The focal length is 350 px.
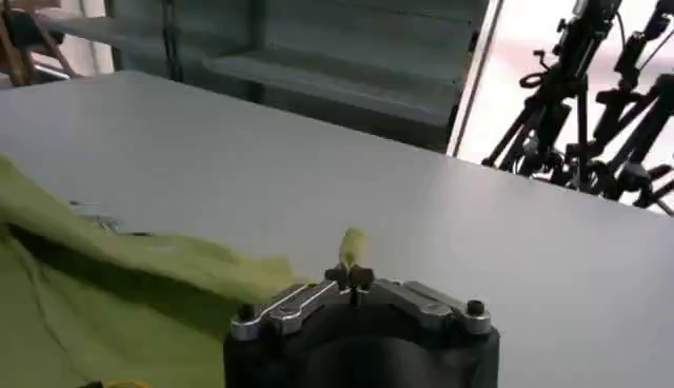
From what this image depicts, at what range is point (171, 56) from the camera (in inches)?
46.07

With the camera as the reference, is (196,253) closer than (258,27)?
Yes

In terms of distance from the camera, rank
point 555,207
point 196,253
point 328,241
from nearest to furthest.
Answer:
point 196,253, point 328,241, point 555,207

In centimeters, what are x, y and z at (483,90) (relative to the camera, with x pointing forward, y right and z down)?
(126.1, 51.8, -40.1)

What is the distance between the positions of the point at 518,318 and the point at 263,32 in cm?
152.3

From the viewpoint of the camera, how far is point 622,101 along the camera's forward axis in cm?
88.5

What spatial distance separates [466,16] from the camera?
1158mm

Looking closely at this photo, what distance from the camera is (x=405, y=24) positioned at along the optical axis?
1.246 metres

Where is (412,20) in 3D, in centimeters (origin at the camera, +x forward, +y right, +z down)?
(123.1, 25.2, -63.8)

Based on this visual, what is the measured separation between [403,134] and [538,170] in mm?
554

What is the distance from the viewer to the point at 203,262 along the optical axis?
0.298 m

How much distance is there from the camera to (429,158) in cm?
57.3

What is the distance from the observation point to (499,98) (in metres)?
1.265

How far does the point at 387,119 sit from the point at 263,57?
541 mm

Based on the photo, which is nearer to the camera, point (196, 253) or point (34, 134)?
point (196, 253)

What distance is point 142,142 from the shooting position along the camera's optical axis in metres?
0.518

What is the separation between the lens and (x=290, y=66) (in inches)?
50.12

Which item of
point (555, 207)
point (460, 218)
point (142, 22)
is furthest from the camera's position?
point (142, 22)

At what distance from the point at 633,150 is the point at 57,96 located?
54.30 inches

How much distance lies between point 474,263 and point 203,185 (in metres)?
0.330

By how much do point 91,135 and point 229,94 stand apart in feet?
3.525

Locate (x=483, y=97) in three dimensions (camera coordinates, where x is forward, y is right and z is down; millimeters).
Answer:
(1274, 523, -378)
